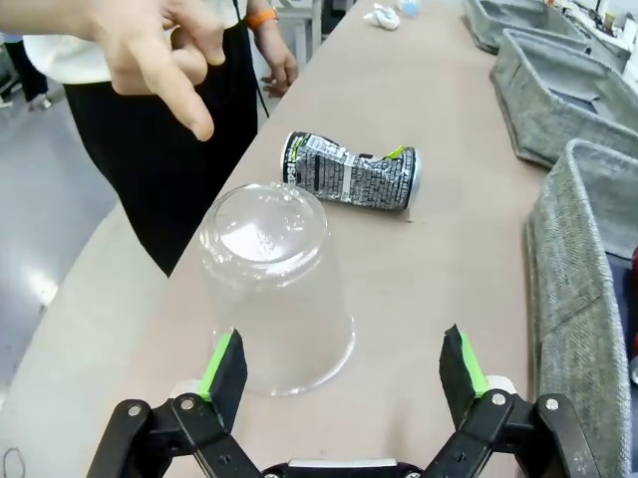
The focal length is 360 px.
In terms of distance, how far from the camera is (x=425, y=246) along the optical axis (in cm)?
27.9

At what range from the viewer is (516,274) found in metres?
0.261

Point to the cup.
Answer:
(274, 289)

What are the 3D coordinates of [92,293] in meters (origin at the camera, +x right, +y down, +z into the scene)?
(-0.947, 0.199, 1.265)

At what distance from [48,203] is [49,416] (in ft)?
3.974

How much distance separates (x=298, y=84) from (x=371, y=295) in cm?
32.5

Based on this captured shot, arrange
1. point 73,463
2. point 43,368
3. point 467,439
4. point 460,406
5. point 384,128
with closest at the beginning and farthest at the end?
point 467,439 < point 460,406 < point 384,128 < point 73,463 < point 43,368

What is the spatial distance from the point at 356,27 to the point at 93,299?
1.343m

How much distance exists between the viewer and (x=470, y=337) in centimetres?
23.0

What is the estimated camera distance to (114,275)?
1317 millimetres

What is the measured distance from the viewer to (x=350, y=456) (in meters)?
0.184

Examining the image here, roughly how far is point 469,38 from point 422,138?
1.375ft

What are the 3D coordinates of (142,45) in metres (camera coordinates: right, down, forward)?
(-0.110, -0.122, 0.177)

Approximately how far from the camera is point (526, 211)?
0.305 m

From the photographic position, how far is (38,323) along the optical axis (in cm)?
116.5

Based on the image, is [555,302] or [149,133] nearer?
[555,302]

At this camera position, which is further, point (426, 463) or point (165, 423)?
point (426, 463)

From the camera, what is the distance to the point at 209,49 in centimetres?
22.2
